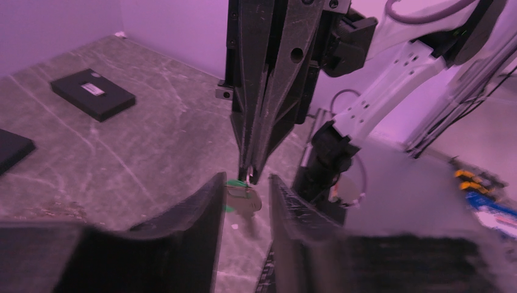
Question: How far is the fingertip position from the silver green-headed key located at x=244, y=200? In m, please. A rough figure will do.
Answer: Approximately 0.02 metres.

